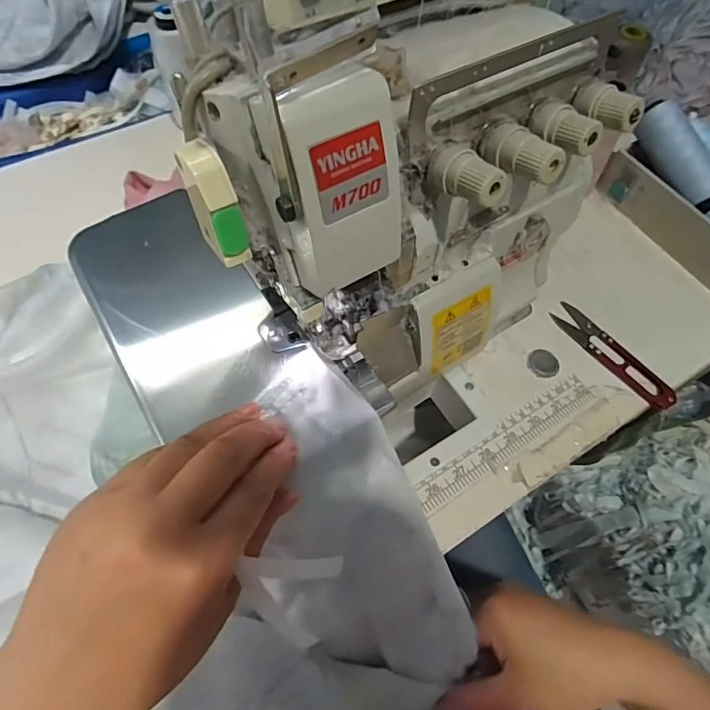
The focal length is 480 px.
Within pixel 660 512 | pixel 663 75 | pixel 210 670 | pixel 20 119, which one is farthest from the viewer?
pixel 663 75

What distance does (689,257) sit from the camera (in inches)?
17.94

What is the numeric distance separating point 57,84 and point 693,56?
6.572 feet

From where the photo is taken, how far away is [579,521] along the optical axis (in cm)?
80.8

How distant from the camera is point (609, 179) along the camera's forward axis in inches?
19.13

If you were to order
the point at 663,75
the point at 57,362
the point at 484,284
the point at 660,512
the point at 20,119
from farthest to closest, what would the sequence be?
the point at 663,75 → the point at 660,512 → the point at 20,119 → the point at 57,362 → the point at 484,284

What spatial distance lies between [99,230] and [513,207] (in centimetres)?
27.3

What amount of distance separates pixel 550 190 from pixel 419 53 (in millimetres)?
121

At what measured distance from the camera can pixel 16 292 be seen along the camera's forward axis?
38.2 centimetres

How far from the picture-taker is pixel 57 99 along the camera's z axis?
64.3cm

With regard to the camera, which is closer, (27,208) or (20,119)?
(27,208)

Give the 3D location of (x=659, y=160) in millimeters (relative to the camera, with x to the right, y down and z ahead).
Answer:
(290, -185, 452)

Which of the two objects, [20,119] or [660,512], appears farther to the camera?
[660,512]

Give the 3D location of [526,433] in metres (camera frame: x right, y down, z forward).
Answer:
(0.136, 0.062, 0.377)

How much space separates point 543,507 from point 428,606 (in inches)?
27.13

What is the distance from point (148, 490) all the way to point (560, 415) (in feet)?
1.038

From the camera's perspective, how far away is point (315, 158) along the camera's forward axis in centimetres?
18.0

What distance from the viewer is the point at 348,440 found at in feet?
0.853

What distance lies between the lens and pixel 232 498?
0.200 metres

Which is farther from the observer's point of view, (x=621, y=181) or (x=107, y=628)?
(x=621, y=181)

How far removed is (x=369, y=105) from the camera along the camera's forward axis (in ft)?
0.599

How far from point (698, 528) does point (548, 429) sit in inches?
19.95

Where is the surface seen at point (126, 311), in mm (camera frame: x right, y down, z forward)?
(-139, -27, 292)
